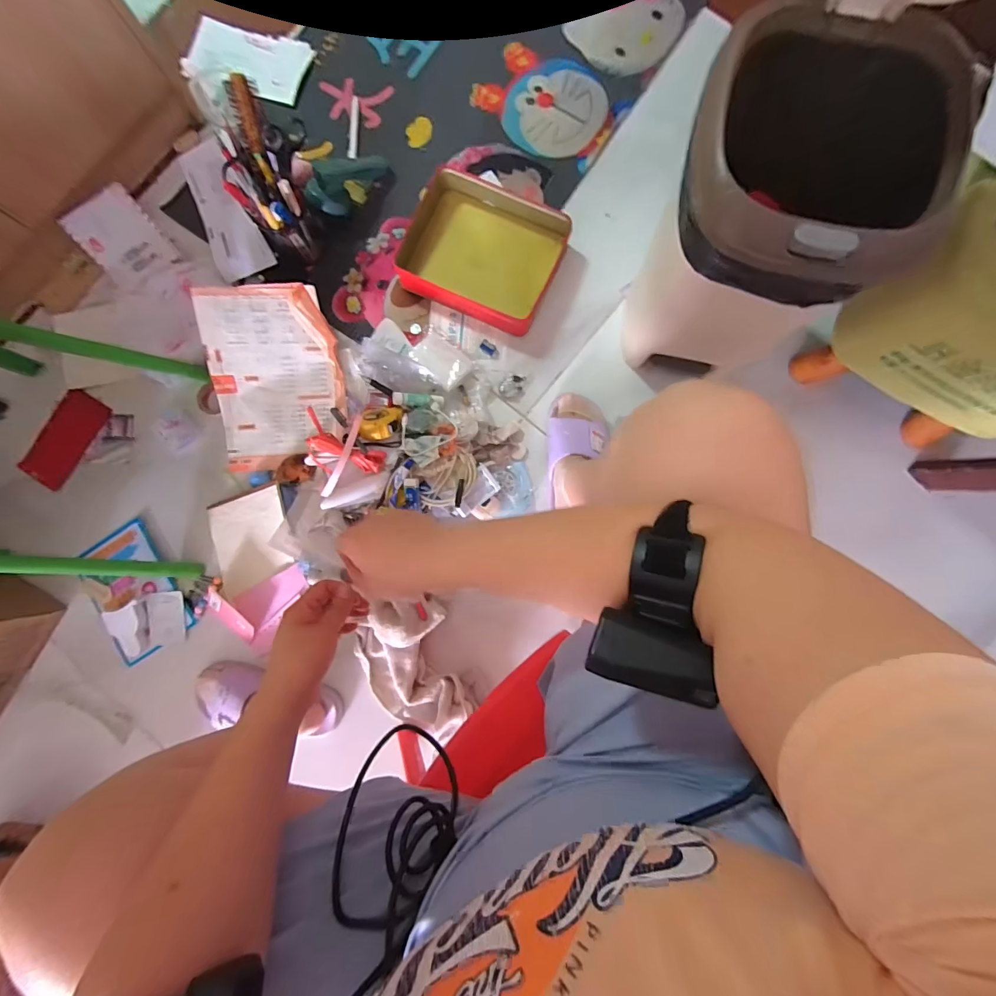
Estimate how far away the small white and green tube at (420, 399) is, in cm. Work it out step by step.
Opposite edges: (391, 399), (443, 401)
Actual size ≈ 8.6 cm
Apparent size = √((443 - 391)² + (401 - 399)²) = 52 px
Focal length ≈ 440 px
Distance from the camera = focal length · actual size / apparent size = 440 · 8.6 / 52 = 72.8 cm
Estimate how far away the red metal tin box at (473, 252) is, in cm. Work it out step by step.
Opposite edges: (412, 218), (554, 278)
Actual size ≈ 26.0 cm
Apparent size = √((554 - 412)² + (278 - 218)²) = 154 px
Distance from the camera = focal length · actual size / apparent size = 440 · 26.0 / 154 = 74.3 cm
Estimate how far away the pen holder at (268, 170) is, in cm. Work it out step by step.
Opposite edges: (234, 73), (308, 268)
Actual size ≈ 32.2 cm
Apparent size = √((308 - 234)² + (268 - 73)²) = 209 px
Distance from the camera = focal length · actual size / apparent size = 440 · 32.2 / 209 = 67.8 cm
